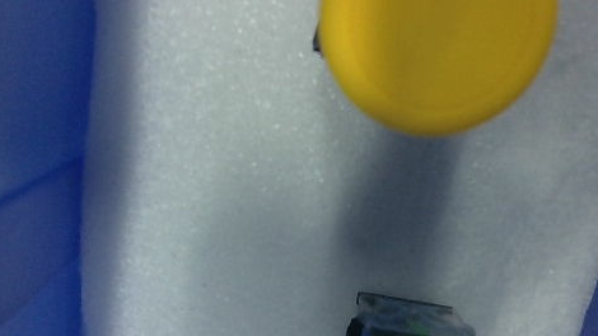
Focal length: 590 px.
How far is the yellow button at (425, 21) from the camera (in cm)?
9.3
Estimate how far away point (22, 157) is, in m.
0.15
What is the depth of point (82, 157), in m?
0.18
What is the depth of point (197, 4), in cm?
16.7
